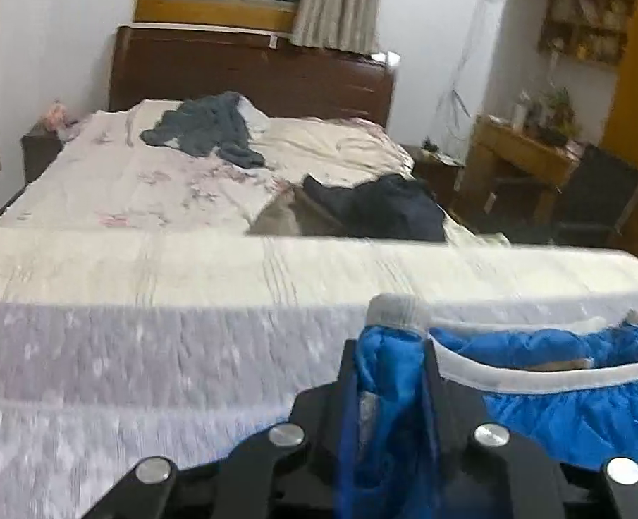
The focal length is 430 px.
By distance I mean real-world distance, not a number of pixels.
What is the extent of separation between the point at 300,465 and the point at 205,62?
8.900ft

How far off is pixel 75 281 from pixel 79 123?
87.93 inches

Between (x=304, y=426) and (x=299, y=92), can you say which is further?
(x=299, y=92)

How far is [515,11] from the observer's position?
2596 millimetres

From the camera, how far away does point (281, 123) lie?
2392mm

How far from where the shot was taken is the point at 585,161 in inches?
71.84

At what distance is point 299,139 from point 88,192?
115.5 cm

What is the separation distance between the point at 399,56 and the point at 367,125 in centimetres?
58.0

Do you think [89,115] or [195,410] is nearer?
[195,410]

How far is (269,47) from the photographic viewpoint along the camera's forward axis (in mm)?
2430

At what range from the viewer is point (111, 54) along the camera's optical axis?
2288 millimetres

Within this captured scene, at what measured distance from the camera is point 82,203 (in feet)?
4.57

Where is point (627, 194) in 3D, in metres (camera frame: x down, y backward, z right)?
(-0.291, -1.578, 1.368)

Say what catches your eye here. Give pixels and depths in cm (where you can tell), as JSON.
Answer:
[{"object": "bed", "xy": [33, 364], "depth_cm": 35.2}, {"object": "blue jacket", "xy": [632, 421]}]

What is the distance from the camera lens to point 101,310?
447mm

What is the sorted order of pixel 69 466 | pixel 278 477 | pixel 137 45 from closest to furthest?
pixel 278 477 → pixel 69 466 → pixel 137 45

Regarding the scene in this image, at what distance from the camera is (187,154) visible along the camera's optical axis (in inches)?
75.75

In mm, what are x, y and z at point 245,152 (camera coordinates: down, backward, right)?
(-493, -1977, -352)
